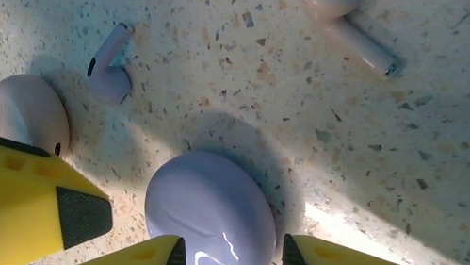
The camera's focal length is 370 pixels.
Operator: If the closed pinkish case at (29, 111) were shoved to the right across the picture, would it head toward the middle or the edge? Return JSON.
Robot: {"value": "the middle"}
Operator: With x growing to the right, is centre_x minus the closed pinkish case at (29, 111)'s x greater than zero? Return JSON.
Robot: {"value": "yes"}
